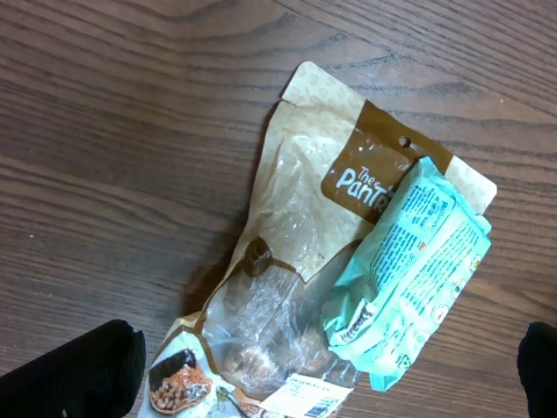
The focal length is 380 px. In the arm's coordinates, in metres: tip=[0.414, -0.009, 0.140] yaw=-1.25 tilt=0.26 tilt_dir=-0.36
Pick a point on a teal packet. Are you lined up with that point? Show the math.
Teal packet: at (405, 276)
Going straight down, the gripper lands at: (281, 217)
Offset right in the image ≈ 0.069 m
Offset up in the image ≈ -0.034 m
Image right, in the arm's axes = (cos(yaw), sin(yaw)) = (cos(-1.25), sin(-1.25)) = (0.315, -0.949)
Image up, in the arm's axes = (-sin(yaw), cos(yaw)) = (0.949, 0.315)
Move = offset right × image right + offset up × image up = 0.069 × (0.315, -0.949) + (-0.034) × (0.949, 0.315) = (-0.011, -0.076) m
New position = tip + move = (0.414, -0.009) + (-0.011, -0.076) = (0.403, -0.085) m
Length of the move = √((-0.011)² + (-0.076)²) = 0.077 m
Lined up (within 0.02 m)? 0.077 ≥ 0.02, so no
